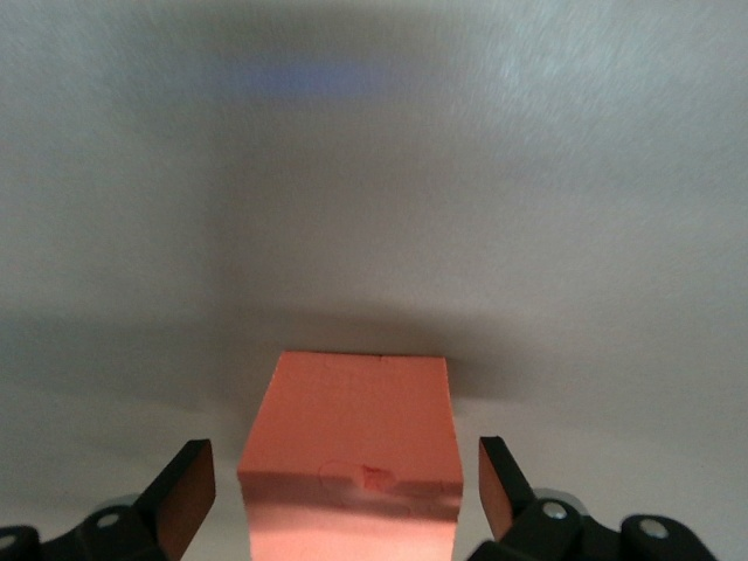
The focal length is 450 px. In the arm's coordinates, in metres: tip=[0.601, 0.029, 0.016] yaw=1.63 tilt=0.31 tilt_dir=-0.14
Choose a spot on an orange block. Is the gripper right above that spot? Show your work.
Orange block: pixel (347, 457)
Going straight down, the gripper lands at: (347, 446)
Gap right in the image ~ 0.005 m
Gap up in the image ~ 0.029 m (measured in the arm's xy plane; from this camera angle, the point appears below the landing spot)
Image right, in the arm's axes = (cos(yaw), sin(yaw)) = (cos(1.63), sin(1.63)) = (-0.059, 0.998)
Image up, in the arm's axes = (-sin(yaw), cos(yaw)) = (-0.998, -0.059)
Move = gap right * image right + gap up * image up = 0.005 * (-0.059, 0.998) + 0.029 * (-0.998, -0.059) = (-0.029, 0.003) m
Goal = tip + move = (0.601, 0.029) + (-0.029, 0.003) = (0.572, 0.032) m
Length of the move = sqrt((-0.029)**2 + 0.003**2) = 0.029 m
Lined up (within 0.02 m)? 0.029 >= 0.02, so no
